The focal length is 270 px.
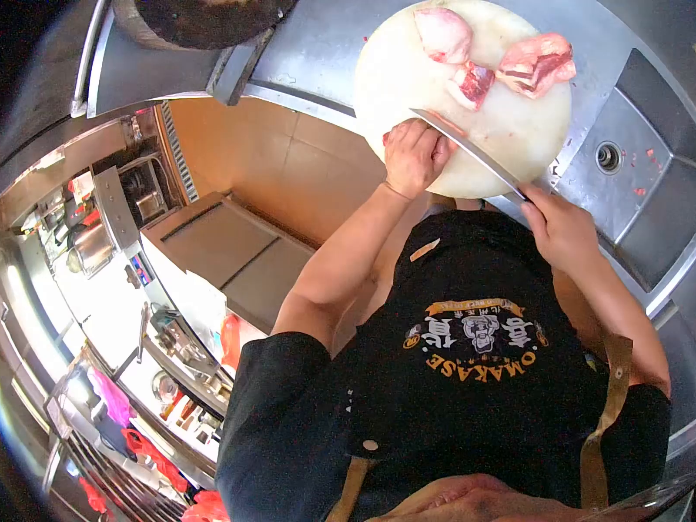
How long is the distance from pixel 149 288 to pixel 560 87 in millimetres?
3011

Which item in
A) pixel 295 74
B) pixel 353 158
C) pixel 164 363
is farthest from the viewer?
pixel 353 158

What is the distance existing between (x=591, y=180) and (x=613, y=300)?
60.0 cm

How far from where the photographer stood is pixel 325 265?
37.5 centimetres

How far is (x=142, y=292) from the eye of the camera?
2.155m

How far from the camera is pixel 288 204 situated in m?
1.660

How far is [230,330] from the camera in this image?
1097 mm

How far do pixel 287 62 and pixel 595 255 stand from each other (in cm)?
69.4

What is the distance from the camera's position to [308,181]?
59.65 inches

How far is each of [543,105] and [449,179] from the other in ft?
0.755

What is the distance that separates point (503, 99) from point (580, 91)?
178mm

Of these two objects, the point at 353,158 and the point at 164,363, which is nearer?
the point at 164,363

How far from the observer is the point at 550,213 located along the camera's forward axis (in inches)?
10.15

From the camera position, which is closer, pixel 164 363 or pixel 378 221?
pixel 378 221

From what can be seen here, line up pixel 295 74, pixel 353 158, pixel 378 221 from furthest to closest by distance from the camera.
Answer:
1. pixel 353 158
2. pixel 295 74
3. pixel 378 221

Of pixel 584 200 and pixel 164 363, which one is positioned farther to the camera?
pixel 164 363

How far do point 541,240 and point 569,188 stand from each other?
564 millimetres

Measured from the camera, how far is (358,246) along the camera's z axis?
0.386 metres

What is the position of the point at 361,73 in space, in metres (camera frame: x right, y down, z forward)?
(0.009, -0.343, 0.402)

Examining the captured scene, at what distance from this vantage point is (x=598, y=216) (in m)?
0.562

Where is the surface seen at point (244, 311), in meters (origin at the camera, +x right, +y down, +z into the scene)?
(-0.567, 0.263, 1.353)

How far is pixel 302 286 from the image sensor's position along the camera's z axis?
0.369 metres

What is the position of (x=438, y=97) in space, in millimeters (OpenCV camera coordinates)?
(147, -294, 390)
